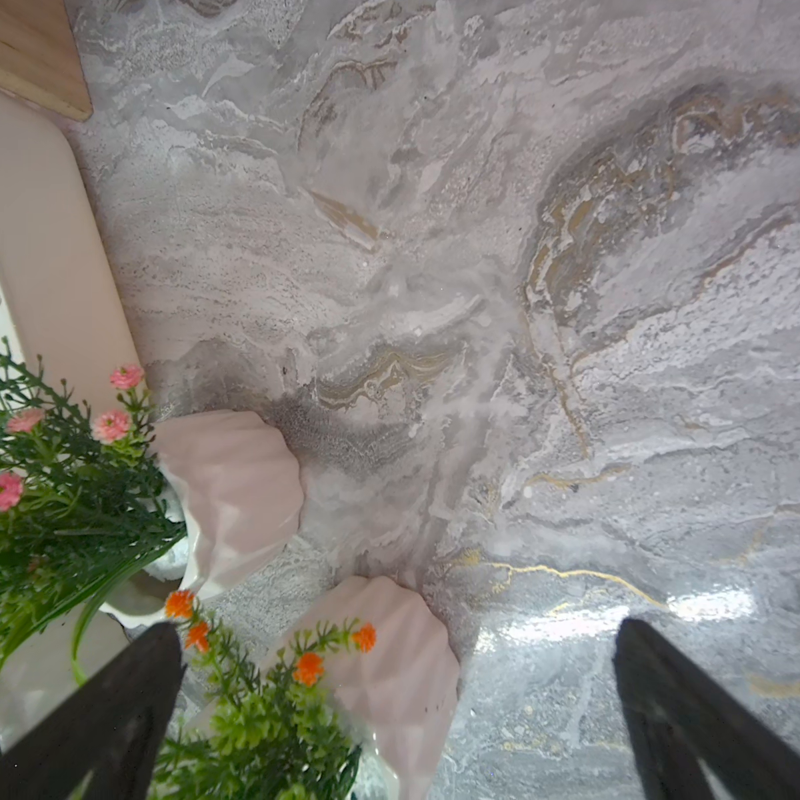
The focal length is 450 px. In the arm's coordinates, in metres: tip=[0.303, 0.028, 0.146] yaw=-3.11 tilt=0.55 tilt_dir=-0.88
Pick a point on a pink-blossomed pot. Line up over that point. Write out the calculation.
Pink-blossomed pot: at (228, 465)
Spot straight below the gripper: (492, 492)
Gap right in the image: about -0.117 m
Gap up in the image: about 0.015 m
Image right, in the arm's axes = (cos(yaw), sin(yaw)) = (cos(-3.11), sin(-3.11)) = (-1.000, -0.032)
Image up, in the arm's axes = (-sin(yaw), cos(yaw)) = (0.032, -1.000)
Move = gap right * image right + gap up * image up = -0.117 * (-1.000, -0.032) + 0.015 * (0.032, -1.000) = (0.117, -0.011) m
Target = tip + move = (0.303, 0.028) + (0.117, -0.011) = (0.420, 0.017) m
Length of the move = sqrt(0.117^2 + (-0.011)^2) = 0.118 m
Lined up before moving (within 0.02 m)? 0.118 >= 0.02, so no
